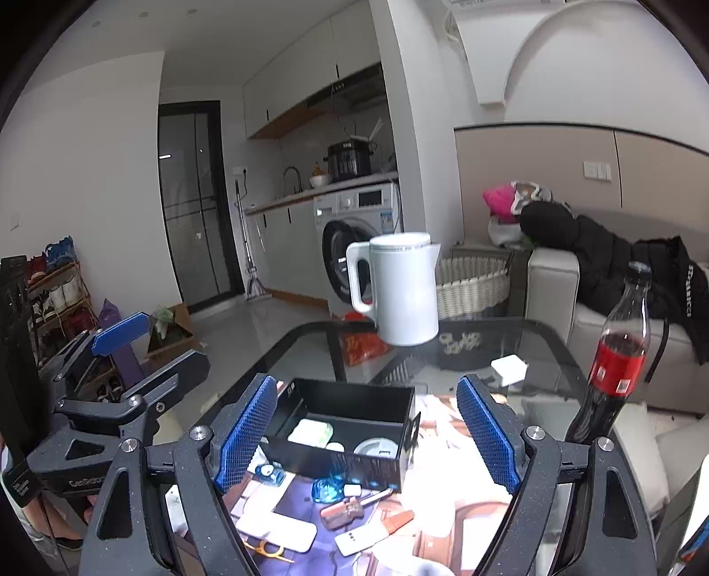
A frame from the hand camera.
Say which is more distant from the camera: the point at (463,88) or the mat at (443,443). point at (463,88)
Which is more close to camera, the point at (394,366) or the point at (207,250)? point at (394,366)
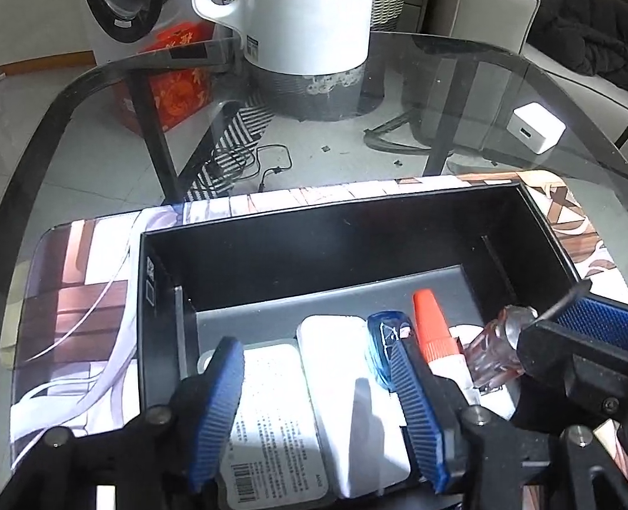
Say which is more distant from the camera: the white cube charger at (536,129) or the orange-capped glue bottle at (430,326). white cube charger
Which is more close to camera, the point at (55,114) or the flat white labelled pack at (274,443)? flat white labelled pack at (274,443)
